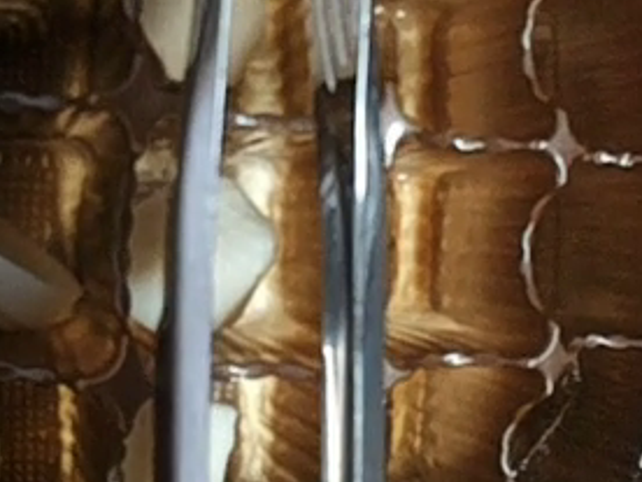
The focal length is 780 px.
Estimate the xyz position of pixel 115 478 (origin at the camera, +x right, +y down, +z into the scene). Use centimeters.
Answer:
(-3.4, 4.1, 12.6)

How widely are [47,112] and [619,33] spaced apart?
133mm

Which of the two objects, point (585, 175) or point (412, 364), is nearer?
point (412, 364)

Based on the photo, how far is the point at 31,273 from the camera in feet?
0.415

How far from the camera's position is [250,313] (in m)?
0.159

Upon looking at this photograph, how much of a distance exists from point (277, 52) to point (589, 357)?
10.9 centimetres

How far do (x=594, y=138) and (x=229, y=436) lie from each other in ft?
0.349

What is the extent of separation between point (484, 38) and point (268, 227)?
61 mm

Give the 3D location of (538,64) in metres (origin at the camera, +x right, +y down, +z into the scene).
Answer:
(0.047, -0.037, 0.160)

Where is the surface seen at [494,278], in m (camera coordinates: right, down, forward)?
(0.036, 0.008, 0.162)

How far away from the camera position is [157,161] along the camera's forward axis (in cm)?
12.3

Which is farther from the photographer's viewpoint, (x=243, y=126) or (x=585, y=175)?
(x=585, y=175)

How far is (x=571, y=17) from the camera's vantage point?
0.175 meters

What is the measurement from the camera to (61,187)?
0.143 meters

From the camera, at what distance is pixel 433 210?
0.191m

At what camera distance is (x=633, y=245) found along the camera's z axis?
17.8 centimetres

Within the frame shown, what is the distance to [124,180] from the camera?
0.126 m

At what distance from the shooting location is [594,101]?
0.583 feet

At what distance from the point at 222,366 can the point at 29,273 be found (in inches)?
1.44

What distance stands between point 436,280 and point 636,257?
0.162 feet
